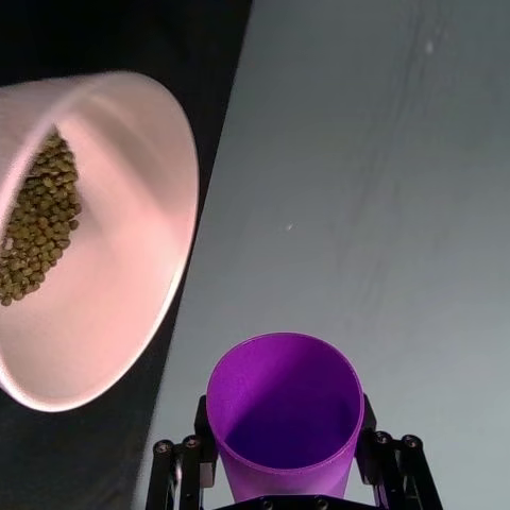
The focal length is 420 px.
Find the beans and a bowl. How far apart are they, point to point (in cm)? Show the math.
Beans: pixel (35, 227), depth ≈ 20.0 cm
Bowl: pixel (129, 203), depth ≈ 22.4 cm
Difference in the image plane ≈ 4.1 cm
Depth difference = 22.4 - 20.0 = 2.4 cm
Total distance = √(difference in the image plane² + depth difference²) = √(4.1² + 2.4²) = 4.8 cm
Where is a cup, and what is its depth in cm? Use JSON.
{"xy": [286, 408], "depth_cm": 16.7}
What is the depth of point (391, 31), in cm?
64.5
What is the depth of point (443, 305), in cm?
65.8
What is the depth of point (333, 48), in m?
0.668
